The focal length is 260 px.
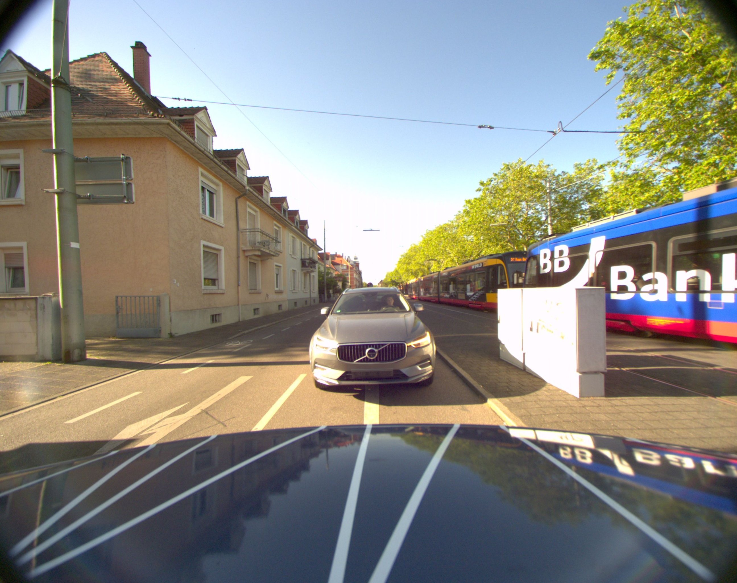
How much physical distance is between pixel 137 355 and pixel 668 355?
13.2 m

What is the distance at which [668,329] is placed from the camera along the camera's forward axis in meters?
5.97

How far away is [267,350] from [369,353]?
556 cm

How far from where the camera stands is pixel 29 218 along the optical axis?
9.20m

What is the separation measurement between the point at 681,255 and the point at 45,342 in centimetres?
1422

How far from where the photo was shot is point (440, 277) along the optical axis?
1010 inches

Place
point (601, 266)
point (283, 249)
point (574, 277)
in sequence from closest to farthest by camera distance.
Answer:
1. point (601, 266)
2. point (574, 277)
3. point (283, 249)

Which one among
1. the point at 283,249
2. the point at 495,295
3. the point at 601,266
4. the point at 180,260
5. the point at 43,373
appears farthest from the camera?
the point at 283,249

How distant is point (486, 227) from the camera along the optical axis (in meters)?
27.5

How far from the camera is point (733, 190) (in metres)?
5.25

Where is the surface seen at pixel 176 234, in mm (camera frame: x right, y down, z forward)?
(-7239, -2222, 9712)

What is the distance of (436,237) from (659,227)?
4237 cm

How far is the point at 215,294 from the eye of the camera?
11886mm

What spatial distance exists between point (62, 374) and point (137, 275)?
466cm

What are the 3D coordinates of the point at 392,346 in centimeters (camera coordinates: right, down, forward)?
(30, 70, 354)

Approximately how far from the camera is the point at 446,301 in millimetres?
23379

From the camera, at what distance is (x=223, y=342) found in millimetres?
9442

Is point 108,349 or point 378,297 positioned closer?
point 378,297

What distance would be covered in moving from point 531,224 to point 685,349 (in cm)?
2682

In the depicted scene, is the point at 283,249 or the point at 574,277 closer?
the point at 574,277

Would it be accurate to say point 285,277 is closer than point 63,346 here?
No

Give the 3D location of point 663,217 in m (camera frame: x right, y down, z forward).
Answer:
(6.88, -1.78, 6.06)

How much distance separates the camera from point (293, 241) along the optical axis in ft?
80.5
